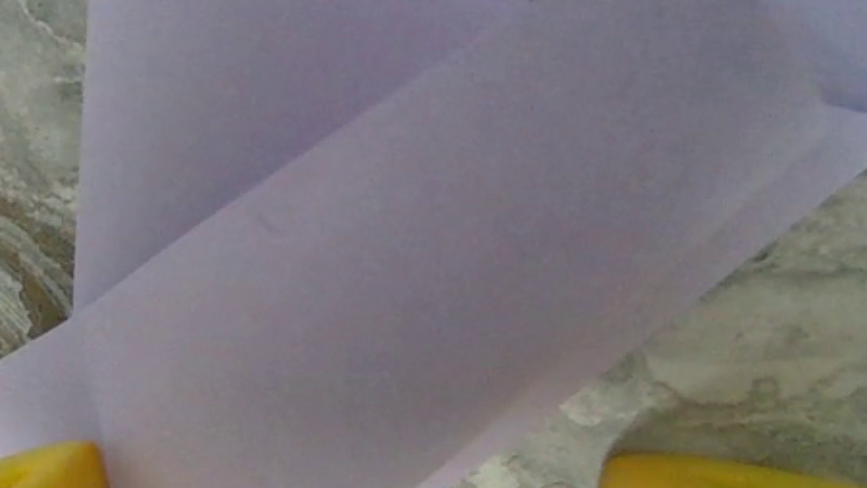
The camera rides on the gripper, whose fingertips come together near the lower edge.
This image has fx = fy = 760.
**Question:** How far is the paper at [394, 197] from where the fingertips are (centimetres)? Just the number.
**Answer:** 3.8

